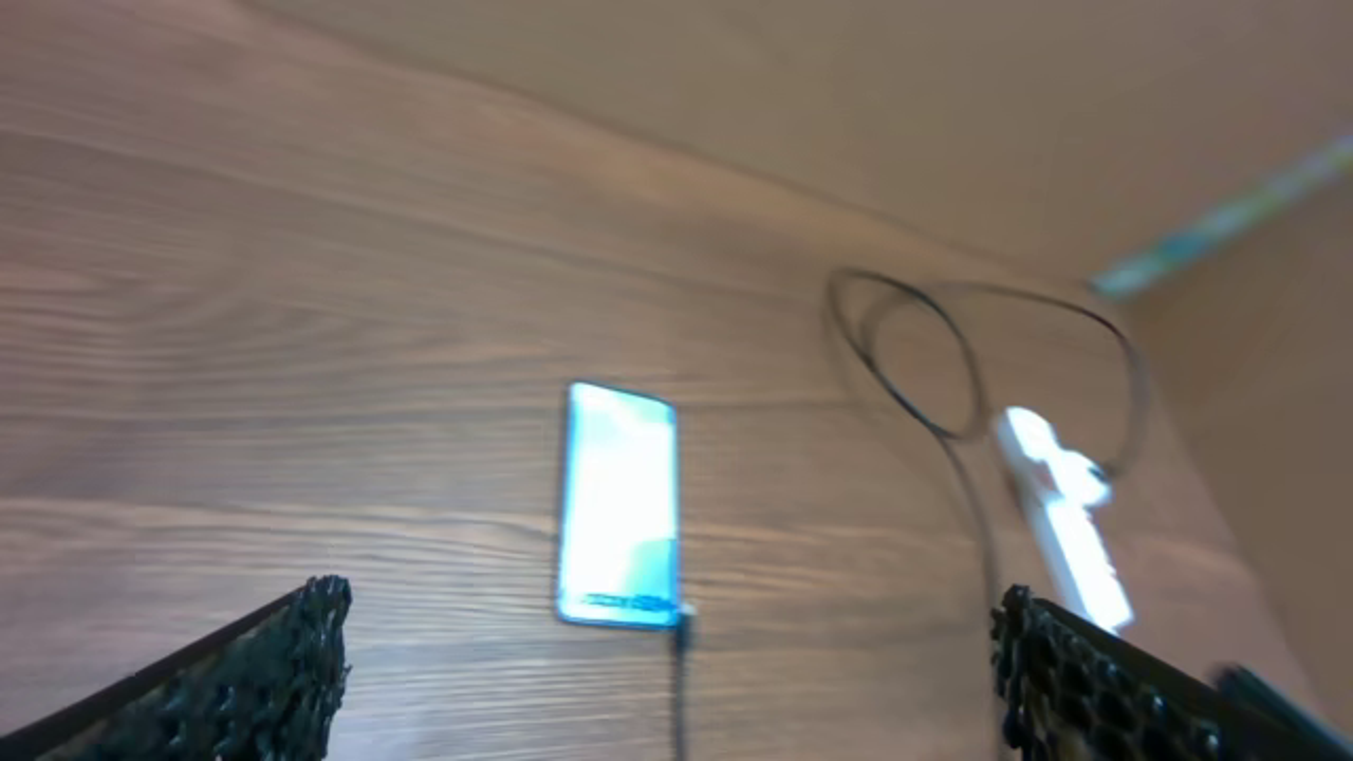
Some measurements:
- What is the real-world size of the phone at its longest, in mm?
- Around 155 millimetres, longest side.
